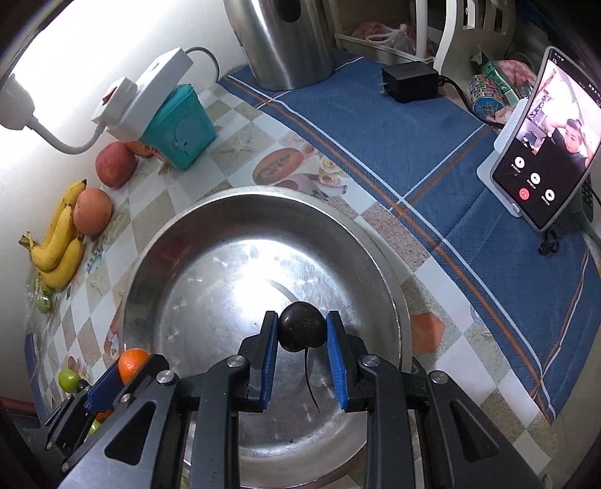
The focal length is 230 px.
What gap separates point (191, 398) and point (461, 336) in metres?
0.169

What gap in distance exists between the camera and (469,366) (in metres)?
0.121

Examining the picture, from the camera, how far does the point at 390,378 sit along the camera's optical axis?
0.065 meters

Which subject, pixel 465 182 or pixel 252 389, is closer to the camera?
pixel 252 389

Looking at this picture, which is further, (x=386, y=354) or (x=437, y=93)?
(x=437, y=93)

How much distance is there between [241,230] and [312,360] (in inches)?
4.59

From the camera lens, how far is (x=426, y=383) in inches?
2.46

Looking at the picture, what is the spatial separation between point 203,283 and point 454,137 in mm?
295

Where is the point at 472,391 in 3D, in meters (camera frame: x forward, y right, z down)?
(0.114, 0.129, 0.098)

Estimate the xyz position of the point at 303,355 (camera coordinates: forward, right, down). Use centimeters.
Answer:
(15.4, 0.3, 6.9)

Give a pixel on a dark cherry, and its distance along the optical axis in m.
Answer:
(302, 333), 0.110 m

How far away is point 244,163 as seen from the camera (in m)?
0.221

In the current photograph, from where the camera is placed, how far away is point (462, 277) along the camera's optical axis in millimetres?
143

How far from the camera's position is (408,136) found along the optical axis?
192 mm

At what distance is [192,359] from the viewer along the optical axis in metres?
0.169

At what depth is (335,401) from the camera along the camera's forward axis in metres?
0.137

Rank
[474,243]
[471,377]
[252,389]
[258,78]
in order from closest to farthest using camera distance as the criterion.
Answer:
[252,389] < [471,377] < [474,243] < [258,78]

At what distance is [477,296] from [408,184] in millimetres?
109
